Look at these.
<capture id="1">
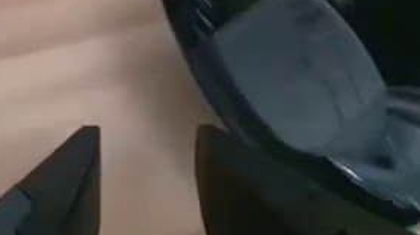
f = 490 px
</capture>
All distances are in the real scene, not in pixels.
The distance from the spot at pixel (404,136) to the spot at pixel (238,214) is 65 mm.
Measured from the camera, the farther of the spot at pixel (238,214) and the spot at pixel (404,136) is the spot at pixel (404,136).
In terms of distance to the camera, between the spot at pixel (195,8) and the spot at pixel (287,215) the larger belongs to the spot at pixel (195,8).
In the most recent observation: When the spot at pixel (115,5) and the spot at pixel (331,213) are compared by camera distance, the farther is the spot at pixel (115,5).
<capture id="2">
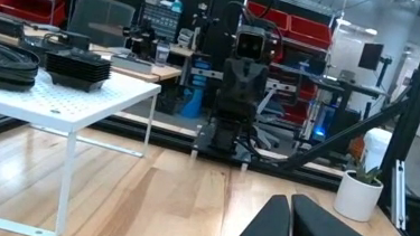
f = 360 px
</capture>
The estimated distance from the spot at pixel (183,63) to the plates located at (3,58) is 2486 mm.
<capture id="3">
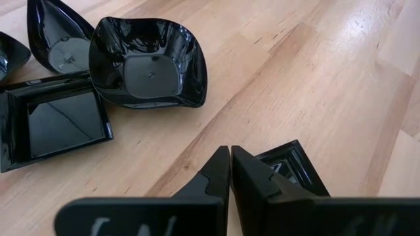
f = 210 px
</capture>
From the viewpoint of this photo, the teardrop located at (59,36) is 183 mm away.
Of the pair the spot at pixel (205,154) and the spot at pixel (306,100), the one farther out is the spot at pixel (306,100).
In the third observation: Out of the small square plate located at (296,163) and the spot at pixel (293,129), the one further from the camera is the spot at pixel (293,129).
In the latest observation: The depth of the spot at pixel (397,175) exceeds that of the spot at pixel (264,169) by 98 mm.
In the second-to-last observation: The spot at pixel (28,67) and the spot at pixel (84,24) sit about 3040 mm from each other.
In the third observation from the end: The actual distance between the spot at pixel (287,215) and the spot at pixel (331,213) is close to 6 mm.
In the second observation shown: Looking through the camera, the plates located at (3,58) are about 414 mm away.
